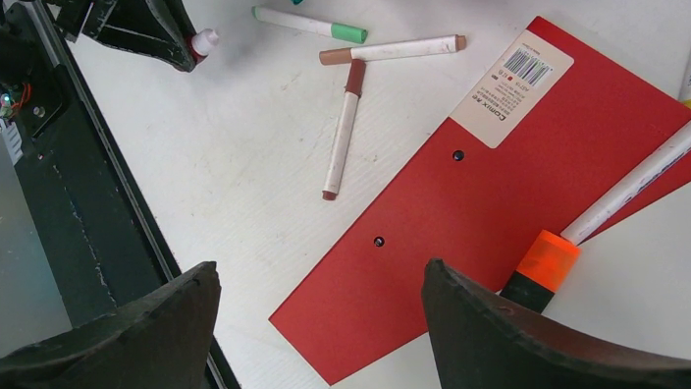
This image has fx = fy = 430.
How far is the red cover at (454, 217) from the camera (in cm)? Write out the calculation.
True size ≈ 30.3 cm
Endpoints: (306, 358), (617, 65)
Apparent size = sqrt((617 - 306)^2 + (358 - 65)^2) = 427 px
Distance from the camera = focal length * true size / apparent size = 430 * 30.3 / 427 = 30.5 cm
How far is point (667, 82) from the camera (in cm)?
28.0
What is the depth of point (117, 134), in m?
0.470
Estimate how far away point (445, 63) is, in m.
0.338
